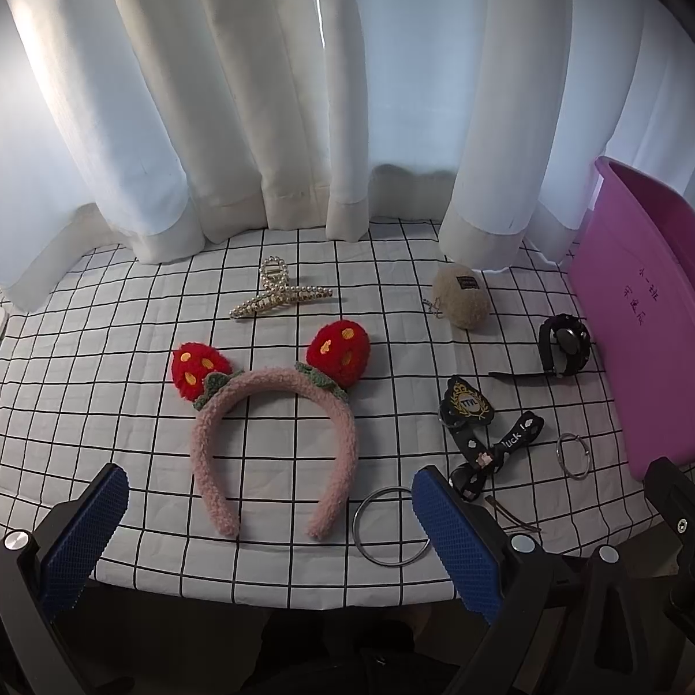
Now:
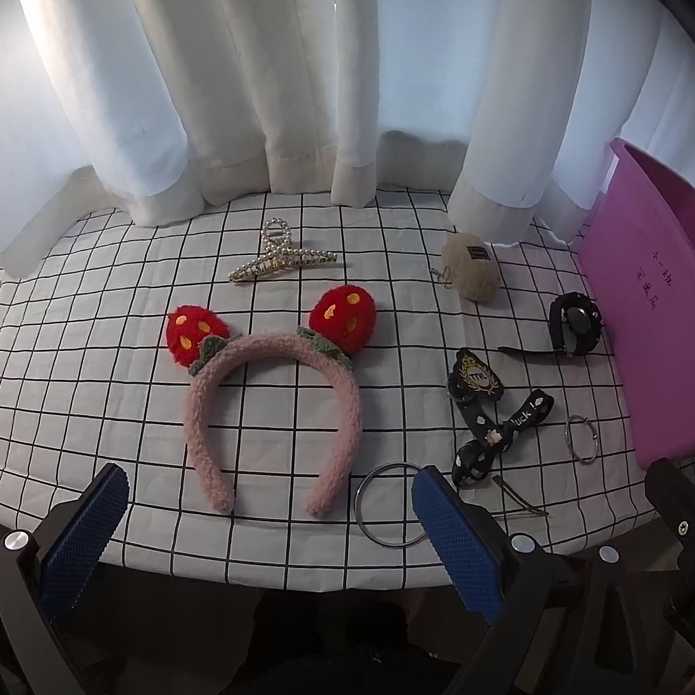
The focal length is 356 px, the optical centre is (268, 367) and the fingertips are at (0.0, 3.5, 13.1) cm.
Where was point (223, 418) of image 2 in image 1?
[228, 450]
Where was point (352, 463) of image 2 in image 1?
[350, 489]
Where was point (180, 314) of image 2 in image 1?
[184, 351]
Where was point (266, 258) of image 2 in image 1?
[265, 295]
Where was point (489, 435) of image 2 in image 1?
[480, 458]
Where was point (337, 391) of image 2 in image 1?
[335, 421]
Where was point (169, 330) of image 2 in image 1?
[174, 366]
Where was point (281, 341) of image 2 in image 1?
[281, 376]
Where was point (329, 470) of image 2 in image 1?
[328, 496]
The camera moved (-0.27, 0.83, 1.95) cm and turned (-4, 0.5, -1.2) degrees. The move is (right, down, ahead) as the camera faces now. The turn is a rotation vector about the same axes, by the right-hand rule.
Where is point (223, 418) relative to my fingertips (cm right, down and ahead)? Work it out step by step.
Same point in image 1: (228, 450)
Lens distortion: small
With the camera's turn undone = (228, 450) rotated by (4, -0.5, 1.2) degrees = (224, 423)
Parallax in y = 423 - 418 = 5 px, too small to triangulate
Depth by eye: about 31.1 cm
Right of the camera: about -4.0 cm
Down from the camera: about 4.6 cm
Offset = (right, down, depth) - fingertips = (-4.0, 4.6, 31.1) - (0.0, 3.5, 13.1) = (-4.0, 1.1, 18.0) cm
Between the fingers? no
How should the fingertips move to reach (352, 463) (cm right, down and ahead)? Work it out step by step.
Same point in image 1: (350, 489)
Lens distortion: too large to triangulate
Depth by eye: about 26.3 cm
Right of the camera: about 6.5 cm
Down from the camera: about 7.4 cm
Offset = (right, down, depth) - fingertips = (6.5, 7.4, 26.3) - (0.0, 3.5, 13.1) = (6.5, 3.9, 13.2) cm
Between the fingers? no
